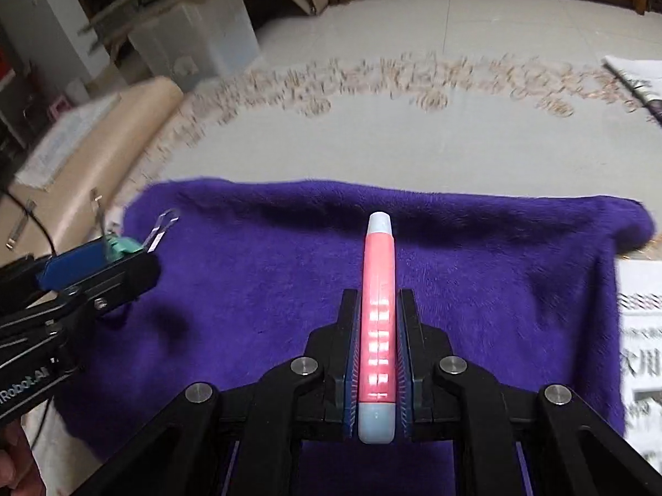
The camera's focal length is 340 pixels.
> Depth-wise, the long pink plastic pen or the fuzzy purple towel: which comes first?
long pink plastic pen
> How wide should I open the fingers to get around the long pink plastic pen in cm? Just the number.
1.1
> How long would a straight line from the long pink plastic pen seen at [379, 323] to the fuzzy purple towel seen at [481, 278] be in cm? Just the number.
9.2
